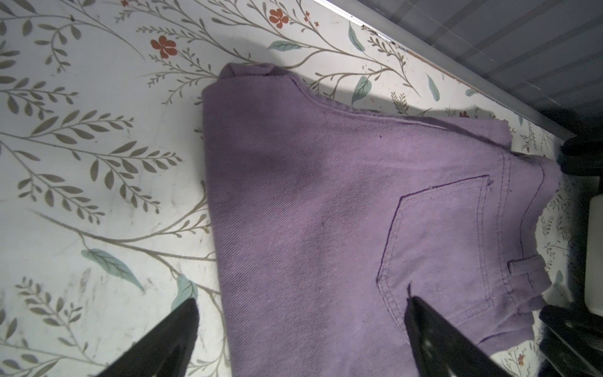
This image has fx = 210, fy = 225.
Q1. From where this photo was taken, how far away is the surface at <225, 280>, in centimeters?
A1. The depth is 13.7 cm.

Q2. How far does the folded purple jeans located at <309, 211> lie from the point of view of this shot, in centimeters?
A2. Close to 14.8 cm.

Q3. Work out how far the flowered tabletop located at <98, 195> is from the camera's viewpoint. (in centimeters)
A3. 13.0 cm or so.

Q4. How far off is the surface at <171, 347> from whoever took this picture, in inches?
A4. The depth is 2.9 in.

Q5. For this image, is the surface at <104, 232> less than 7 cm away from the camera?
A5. No.

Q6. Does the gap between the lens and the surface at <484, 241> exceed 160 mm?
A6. Yes.

